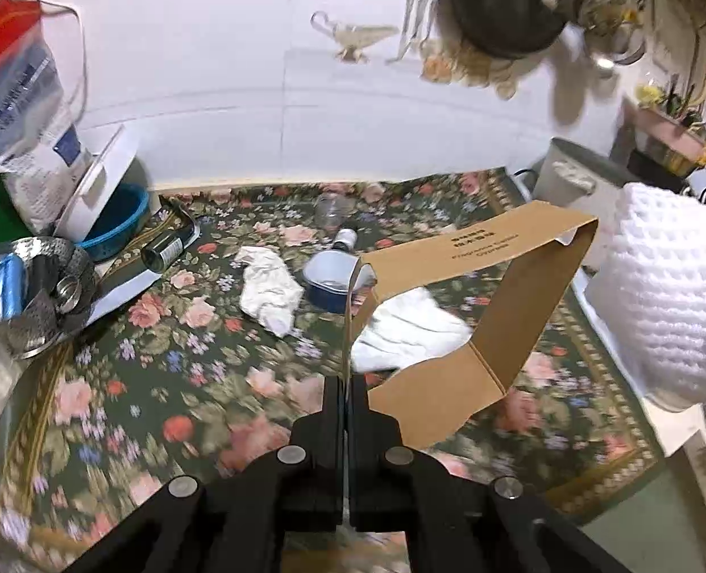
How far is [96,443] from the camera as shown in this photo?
0.222 metres

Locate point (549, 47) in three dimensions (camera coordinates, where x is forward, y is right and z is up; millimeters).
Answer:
(424, 338, 414)

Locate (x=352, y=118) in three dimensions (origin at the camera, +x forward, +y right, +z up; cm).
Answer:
(48.7, 0.1, 25.3)

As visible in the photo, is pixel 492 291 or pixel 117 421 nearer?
pixel 117 421

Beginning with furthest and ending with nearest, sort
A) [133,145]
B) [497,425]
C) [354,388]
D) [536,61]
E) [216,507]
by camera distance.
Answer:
[536,61], [133,145], [497,425], [354,388], [216,507]

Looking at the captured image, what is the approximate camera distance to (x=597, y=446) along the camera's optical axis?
275 mm

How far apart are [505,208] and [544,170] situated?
0.320 feet

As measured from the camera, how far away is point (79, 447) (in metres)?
0.213

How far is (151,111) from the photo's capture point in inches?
15.90

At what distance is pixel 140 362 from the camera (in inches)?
11.56

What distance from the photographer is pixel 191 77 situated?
0.389m

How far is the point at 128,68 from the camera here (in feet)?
1.143

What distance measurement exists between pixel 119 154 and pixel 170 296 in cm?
18.7

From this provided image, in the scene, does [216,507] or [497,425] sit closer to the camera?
[216,507]

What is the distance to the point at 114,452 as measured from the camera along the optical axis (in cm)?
22.2

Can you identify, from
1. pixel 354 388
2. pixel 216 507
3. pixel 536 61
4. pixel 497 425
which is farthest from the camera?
pixel 536 61

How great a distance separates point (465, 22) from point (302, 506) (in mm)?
543

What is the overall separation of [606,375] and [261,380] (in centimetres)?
41.2

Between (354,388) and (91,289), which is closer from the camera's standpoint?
(354,388)

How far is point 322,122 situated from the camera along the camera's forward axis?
0.482 metres

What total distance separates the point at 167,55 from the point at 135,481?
1.668ft

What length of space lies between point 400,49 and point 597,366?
511mm

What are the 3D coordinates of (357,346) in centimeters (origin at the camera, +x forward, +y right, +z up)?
(33.6, 0.5, -5.8)
